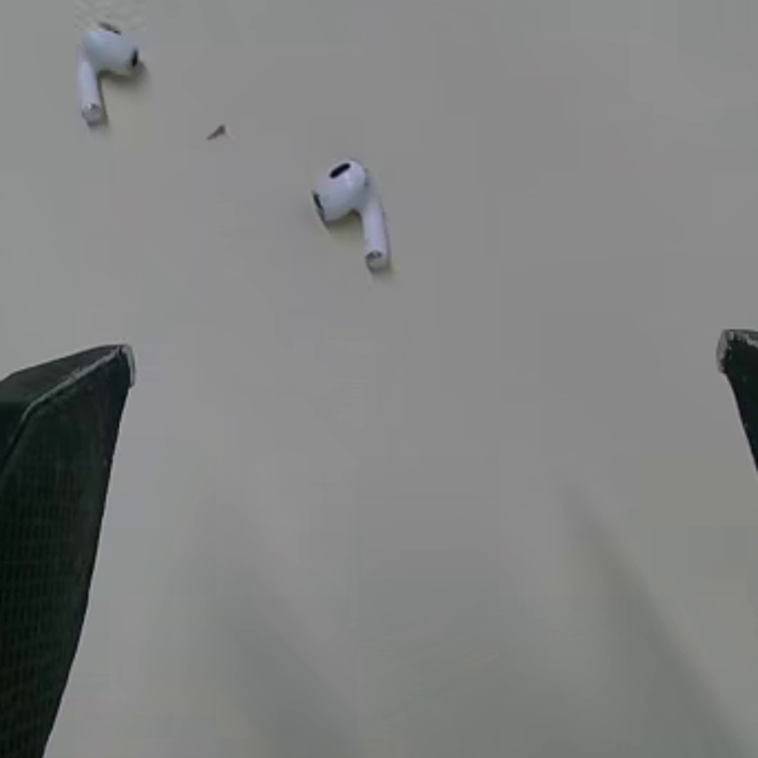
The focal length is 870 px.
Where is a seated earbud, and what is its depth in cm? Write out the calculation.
Pixel: (109, 51)
Opposite edges: (80, 96), (125, 33)
Apparent size = √((125 - 80)² + (96 - 33)²) = 77 px
Actual size ≈ 2.2 cm
Distance = focal length × actual size / apparent size = 870 × 2.2 / 77 = 24.9 cm
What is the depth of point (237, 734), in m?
0.140
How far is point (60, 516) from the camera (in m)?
0.080
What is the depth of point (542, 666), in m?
0.170
